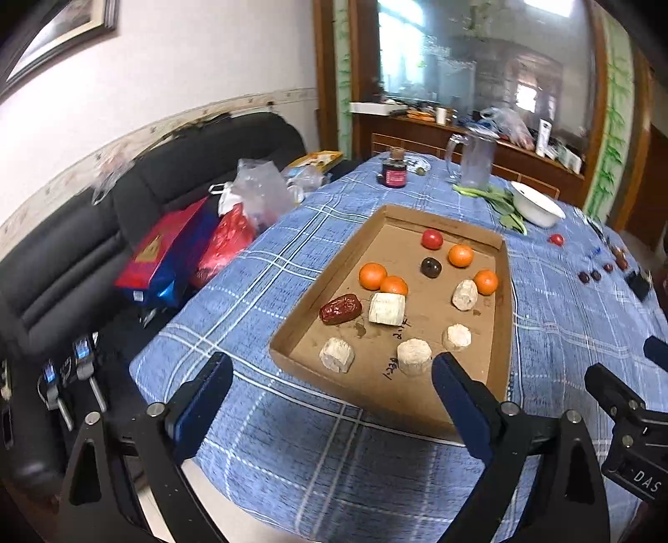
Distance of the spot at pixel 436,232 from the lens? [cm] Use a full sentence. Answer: The estimated depth of the spot at pixel 436,232 from the camera is 35.1 centimetres.
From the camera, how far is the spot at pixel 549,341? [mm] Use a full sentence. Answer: Along the camera's viewing axis, the spot at pixel 549,341 is 228 millimetres out.
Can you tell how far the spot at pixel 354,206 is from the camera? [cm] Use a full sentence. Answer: Measured from the camera, the spot at pixel 354,206 is 45.7 centimetres away.
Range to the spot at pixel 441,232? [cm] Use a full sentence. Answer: Measured from the camera, the spot at pixel 441,232 is 37.8 centimetres away.
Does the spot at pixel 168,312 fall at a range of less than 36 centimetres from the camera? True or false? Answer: false
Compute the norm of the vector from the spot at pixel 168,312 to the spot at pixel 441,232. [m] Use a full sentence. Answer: Taking depth into account, the spot at pixel 168,312 and the spot at pixel 441,232 are 0.805 metres apart.
